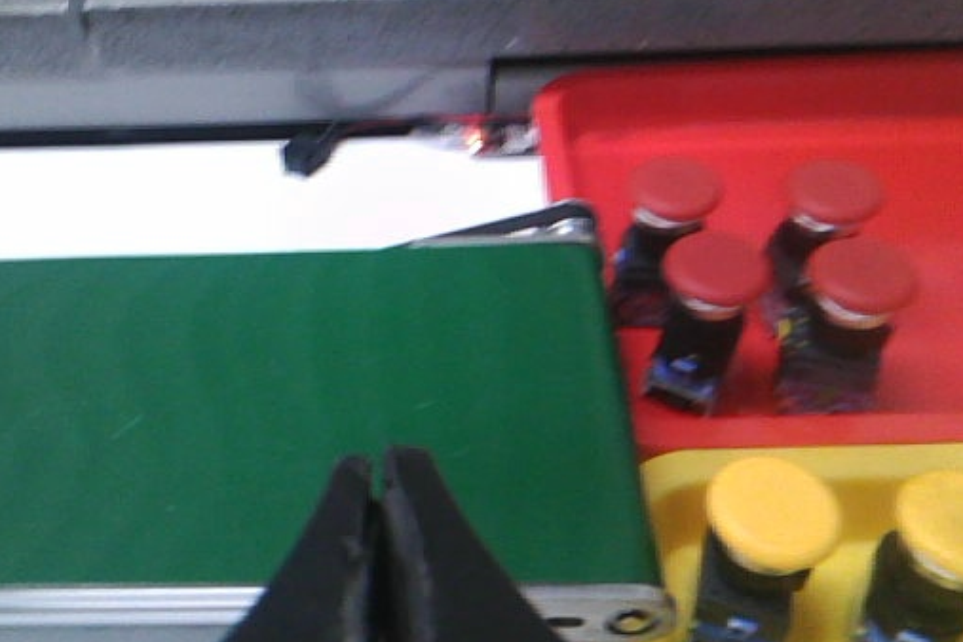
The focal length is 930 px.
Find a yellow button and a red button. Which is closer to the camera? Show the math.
Yellow button: at (772, 511), depth: about 28.1 cm
Red button: at (713, 268), depth: about 35.5 cm
Compare the depths: 28.1 < 35.5
Closer: yellow button
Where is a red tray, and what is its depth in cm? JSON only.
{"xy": [903, 113], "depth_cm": 52.2}
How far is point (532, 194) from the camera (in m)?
0.514
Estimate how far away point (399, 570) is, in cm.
8.7
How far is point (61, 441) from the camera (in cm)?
33.0
